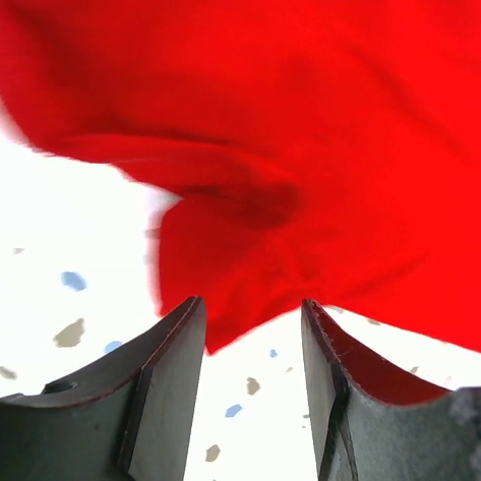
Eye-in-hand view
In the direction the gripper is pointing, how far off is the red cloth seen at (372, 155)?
Roughly 4.0 in
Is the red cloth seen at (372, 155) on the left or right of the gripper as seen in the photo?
Right
